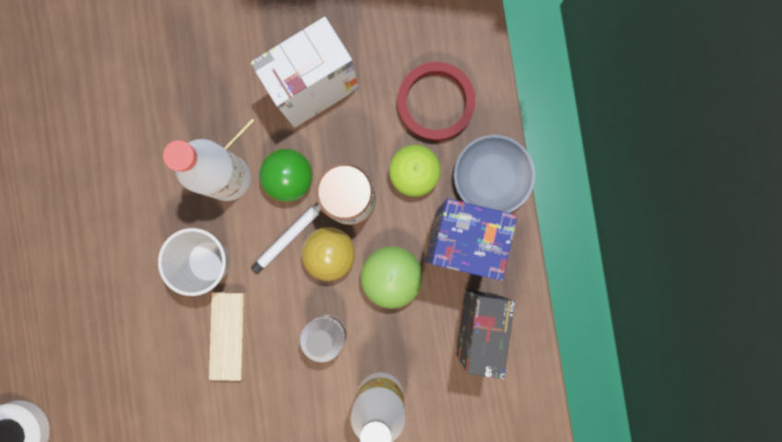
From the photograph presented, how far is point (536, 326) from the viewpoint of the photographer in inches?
40.05

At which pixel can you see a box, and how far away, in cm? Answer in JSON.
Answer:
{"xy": [484, 333], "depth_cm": 85.2}

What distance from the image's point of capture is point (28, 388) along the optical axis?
1.019m

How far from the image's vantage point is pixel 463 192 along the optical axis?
1.005 meters

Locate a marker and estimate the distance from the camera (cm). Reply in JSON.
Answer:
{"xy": [286, 238], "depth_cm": 101.2}

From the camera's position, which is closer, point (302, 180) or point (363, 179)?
point (363, 179)

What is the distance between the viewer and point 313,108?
38.88 inches

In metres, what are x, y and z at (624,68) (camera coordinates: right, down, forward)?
(0.419, -0.274, 1.423)

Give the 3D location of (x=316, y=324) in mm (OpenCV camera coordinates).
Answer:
(-87, 122, 933)

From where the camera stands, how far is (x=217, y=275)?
1.019m

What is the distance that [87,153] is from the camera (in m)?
1.031

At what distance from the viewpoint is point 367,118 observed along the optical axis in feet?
3.381

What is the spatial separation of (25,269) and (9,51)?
286 millimetres

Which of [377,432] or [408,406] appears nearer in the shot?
[377,432]

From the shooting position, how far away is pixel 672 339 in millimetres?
1388

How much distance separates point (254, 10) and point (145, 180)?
0.264 m

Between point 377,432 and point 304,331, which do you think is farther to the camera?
point 304,331

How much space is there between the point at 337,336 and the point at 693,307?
63.8cm

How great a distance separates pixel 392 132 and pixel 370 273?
0.193m
